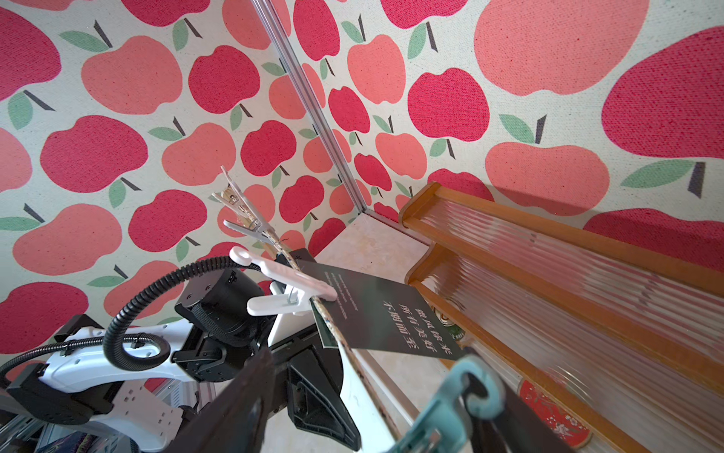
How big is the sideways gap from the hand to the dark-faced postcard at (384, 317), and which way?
Measured left/right from the fingertips, the dark-faced postcard at (384, 317) sits 0.014 m to the right.
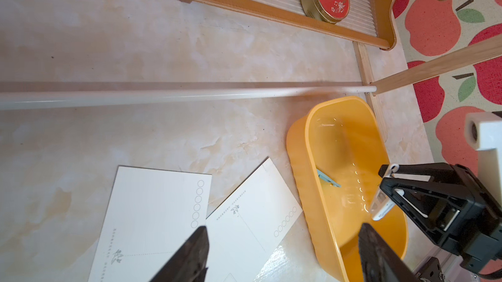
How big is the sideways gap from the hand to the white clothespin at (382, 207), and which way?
Measured left/right from the fingertips, the white clothespin at (382, 207) sits 0.119 m to the right.
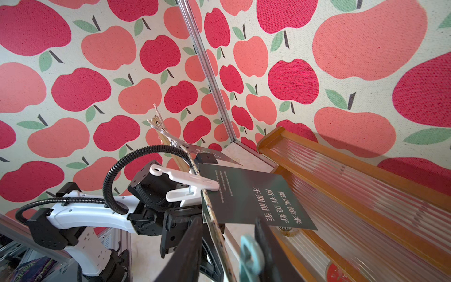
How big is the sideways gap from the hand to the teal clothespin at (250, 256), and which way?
Measured left/right from the fingertips, the teal clothespin at (250, 256) sits 0.011 m to the right.
